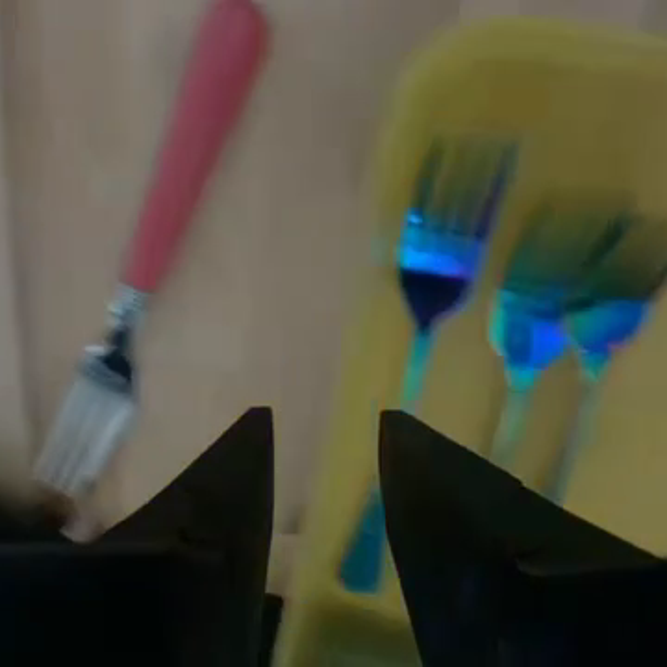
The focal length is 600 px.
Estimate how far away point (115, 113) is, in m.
0.20
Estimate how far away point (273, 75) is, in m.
0.18
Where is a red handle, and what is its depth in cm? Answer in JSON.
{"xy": [230, 43], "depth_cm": 17.3}
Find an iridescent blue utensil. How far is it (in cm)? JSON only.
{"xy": [464, 175], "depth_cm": 18.1}
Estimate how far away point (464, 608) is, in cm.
7.1
